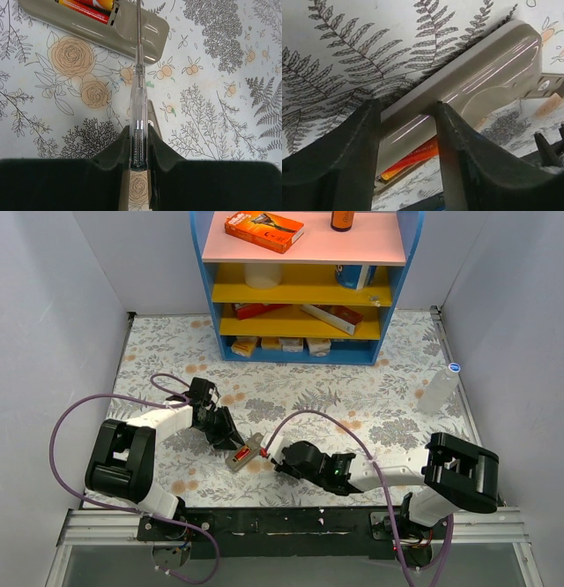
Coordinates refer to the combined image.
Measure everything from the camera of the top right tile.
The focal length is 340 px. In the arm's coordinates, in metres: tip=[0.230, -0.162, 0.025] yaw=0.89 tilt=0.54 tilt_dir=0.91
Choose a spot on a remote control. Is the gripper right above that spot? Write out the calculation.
Remote control: at (486, 70)
Spot straight below the gripper: (407, 108)
Error right in the image ≈ 0.037 m
Error up in the image ≈ 0.012 m
Image right, in the arm's axes = (cos(yaw), sin(yaw)) = (cos(0.89), sin(0.89)) = (0.629, 0.777)
Image up, in the arm's axes = (-sin(yaw), cos(yaw)) = (-0.777, 0.629)
Move = error right × image right + error up × image up = 0.037 × (0.629, 0.777) + 0.012 × (-0.777, 0.629) = (0.014, 0.036) m
Goal = tip + move = (0.230, -0.162) + (0.014, 0.036) = (0.244, -0.126) m
Length of the move = √(0.014² + 0.036²) = 0.039 m
Lined up (within 0.02 m)? 0.039 ≥ 0.02, so no
